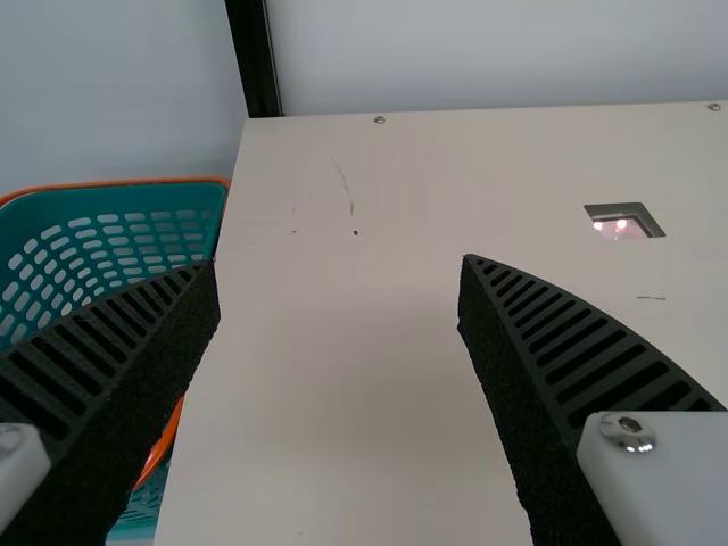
If you stretched a string from pixel x=317, y=96 straight to pixel x=637, y=239, how long would it be (centimeters)? Answer: 43.7
Which is closest to the camera between pixel x=610, y=51 and pixel x=637, y=239? Answer: pixel x=637, y=239
depth from camera for pixel x=16, y=246
I need it in centimeters. Answer: 51.8
Identify whichever of pixel x=317, y=96 and pixel x=255, y=282 lies farther from the camera. Answer: pixel x=317, y=96
Judging from the image, how far is pixel x=16, y=246 from pixel x=610, y=51 (centimeters)? Answer: 79.6
Distance from pixel x=377, y=26 to pixel x=357, y=130 (centimeters)? Answer: 13.7
140 centimetres: is pixel x=377, y=26 farther than that from the camera? Return a boolean. Answer: False
Estimate depth: pixel x=357, y=130. I need it in centimeters. Answer: 54.9
